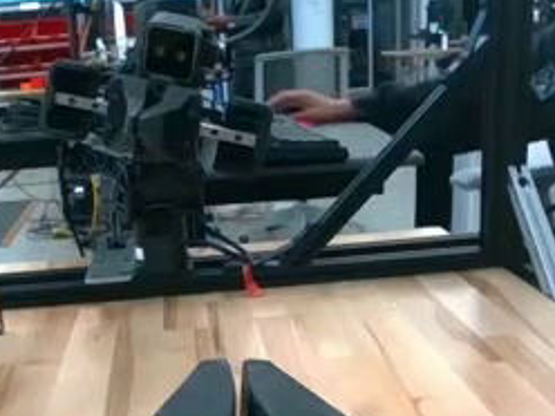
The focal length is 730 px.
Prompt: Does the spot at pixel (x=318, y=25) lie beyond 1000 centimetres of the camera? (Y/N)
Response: N.

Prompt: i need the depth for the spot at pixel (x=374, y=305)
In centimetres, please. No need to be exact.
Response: Maybe 72 centimetres.

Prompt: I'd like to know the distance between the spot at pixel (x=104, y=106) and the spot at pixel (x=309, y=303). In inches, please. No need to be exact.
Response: Best guess: 11 inches.

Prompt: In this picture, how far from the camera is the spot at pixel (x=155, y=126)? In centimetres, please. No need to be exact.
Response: Maybe 57 centimetres.

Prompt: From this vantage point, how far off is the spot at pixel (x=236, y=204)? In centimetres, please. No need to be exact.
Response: It's about 120 centimetres away.

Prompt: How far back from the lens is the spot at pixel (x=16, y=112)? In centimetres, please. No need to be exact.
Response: It's roughly 116 centimetres from the lens.

